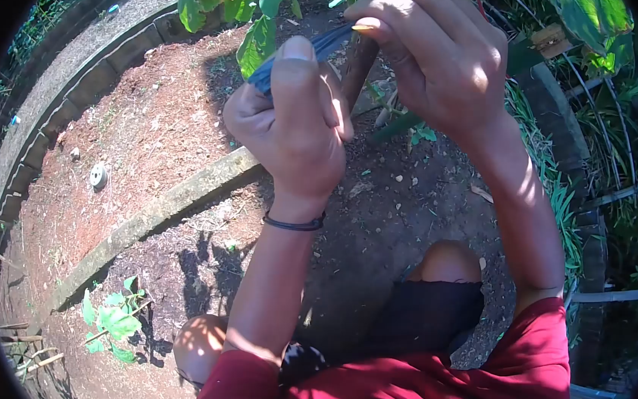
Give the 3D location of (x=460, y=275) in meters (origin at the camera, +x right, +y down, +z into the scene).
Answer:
(0.215, 0.116, 0.293)

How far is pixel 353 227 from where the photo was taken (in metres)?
0.744

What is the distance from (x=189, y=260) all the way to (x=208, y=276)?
7.9cm

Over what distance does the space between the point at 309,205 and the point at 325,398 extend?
0.842 feet

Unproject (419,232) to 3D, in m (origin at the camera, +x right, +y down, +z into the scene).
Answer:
(0.359, 0.119, 0.772)

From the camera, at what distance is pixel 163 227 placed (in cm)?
61.0

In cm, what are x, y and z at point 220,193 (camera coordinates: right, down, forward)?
(-30.5, -2.0, 68.0)

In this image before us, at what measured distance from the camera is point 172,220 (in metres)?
0.621

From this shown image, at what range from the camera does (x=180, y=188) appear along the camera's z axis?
1.969 ft

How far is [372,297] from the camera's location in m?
0.715

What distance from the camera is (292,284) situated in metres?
0.221

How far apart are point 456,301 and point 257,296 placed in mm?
288

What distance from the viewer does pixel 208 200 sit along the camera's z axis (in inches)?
26.23

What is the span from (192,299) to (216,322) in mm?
402

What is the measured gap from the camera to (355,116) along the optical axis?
0.733 meters

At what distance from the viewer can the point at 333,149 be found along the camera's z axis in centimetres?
12.4
